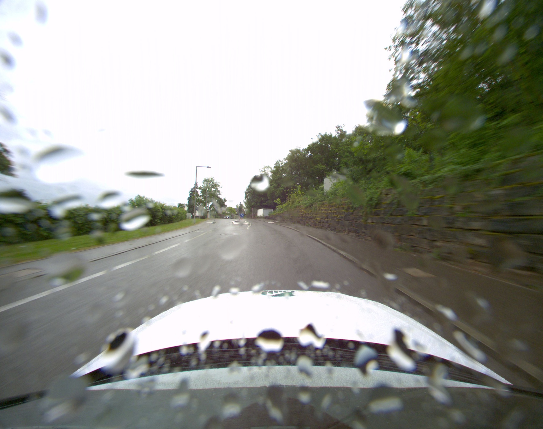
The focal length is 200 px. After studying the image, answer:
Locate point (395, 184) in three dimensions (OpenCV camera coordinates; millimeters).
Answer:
(5839, -1405, 9868)

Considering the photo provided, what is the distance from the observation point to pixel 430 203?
6981 millimetres

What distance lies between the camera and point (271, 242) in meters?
11.3

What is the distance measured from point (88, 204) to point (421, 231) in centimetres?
2184

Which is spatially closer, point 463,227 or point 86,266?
point 463,227

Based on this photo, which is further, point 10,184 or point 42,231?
point 42,231

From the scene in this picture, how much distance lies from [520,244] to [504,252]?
35 cm

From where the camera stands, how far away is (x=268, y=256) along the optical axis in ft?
24.6

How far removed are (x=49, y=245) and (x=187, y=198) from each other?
6841cm

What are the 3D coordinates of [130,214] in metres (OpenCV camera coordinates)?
(-14.74, 0.11, 20.69)

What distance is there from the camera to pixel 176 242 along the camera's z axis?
11656 millimetres

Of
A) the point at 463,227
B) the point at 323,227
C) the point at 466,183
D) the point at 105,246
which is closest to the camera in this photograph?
the point at 463,227

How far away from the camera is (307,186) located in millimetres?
55854

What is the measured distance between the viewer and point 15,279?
15.8 ft

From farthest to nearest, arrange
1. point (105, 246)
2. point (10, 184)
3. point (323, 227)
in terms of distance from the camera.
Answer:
point (323, 227) > point (105, 246) > point (10, 184)

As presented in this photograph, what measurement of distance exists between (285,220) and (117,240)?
2622 cm

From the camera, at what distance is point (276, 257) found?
23.7 feet

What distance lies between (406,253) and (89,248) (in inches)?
498

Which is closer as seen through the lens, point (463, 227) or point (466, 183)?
point (463, 227)

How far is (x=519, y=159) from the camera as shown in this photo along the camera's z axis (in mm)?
4636

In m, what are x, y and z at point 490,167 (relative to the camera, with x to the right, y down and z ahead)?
(5.56, -1.16, 5.25)

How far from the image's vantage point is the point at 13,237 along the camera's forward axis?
33.3 ft

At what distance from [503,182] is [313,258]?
5196mm
